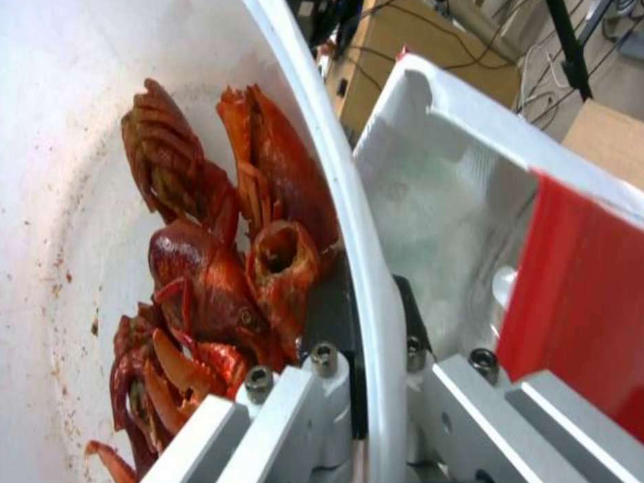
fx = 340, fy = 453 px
Q1. Compare the depth of the surface at [631, 144] and the surface at [539, 232]; which is closer to the camera?
A1. The surface at [539, 232]

Q2. the surface at [606, 140] or the surface at [555, 112] nearer to camera
A2. The surface at [606, 140]

Q3. Estimate the camera's range to the surface at [619, 164].
A3. 0.396 metres

